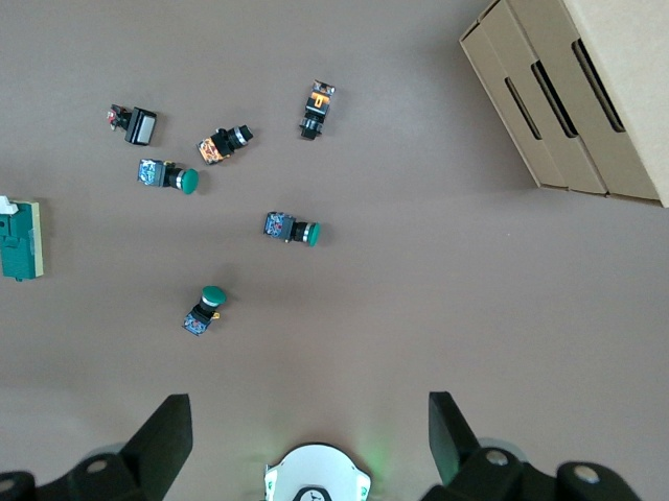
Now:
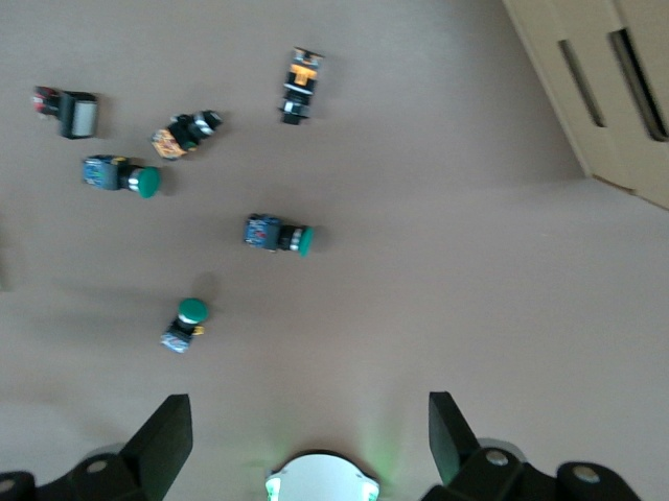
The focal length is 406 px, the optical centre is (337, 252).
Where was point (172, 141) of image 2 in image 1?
[214, 148]
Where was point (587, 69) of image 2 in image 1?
[524, 95]
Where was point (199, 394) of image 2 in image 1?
[209, 382]
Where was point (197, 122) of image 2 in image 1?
[235, 134]
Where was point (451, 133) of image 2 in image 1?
[431, 150]
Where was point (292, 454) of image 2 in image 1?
[290, 446]
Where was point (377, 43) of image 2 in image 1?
[375, 81]
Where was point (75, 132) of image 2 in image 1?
[137, 138]
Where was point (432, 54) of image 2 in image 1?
[415, 91]
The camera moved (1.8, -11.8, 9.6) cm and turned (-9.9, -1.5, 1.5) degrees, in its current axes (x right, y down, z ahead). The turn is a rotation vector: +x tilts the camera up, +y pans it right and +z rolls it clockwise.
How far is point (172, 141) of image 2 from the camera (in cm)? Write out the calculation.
In image 1: (214, 148)
Lens distortion: small
With the camera's turn undone = (214, 148) rotated by (9.9, 1.5, -1.5) degrees = (215, 74)
Shift in y = 74 − 141 = -67 px
Pixels from centre = 74 − 252 = -178 px
Depth = (focal length × move down − pixels from centre × move ahead) ÷ shift = (406 × (-11.8) − (-178) × 9.6) ÷ (-67) = (-4790.8 − (-1708.8)) ÷ (-67) = -3082 ÷ (-67) = 46.0 cm
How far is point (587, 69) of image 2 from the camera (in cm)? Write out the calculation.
In image 1: (524, 95)
Lens distortion: small
With the camera's turn undone = (524, 95) rotated by (9.9, 1.5, -1.5) degrees = (549, -1)
Shift in y = -1 − 69 = -70 px
Pixels from centre = -1 − 252 = -253 px
Depth = (focal length × move down − pixels from centre × move ahead) ÷ shift = (406 × (-11.8) − (-253) × 9.6) ÷ (-70) = (-4790.8 − (-2428.8)) ÷ (-70) = -2362 ÷ (-70) = 33.7 cm
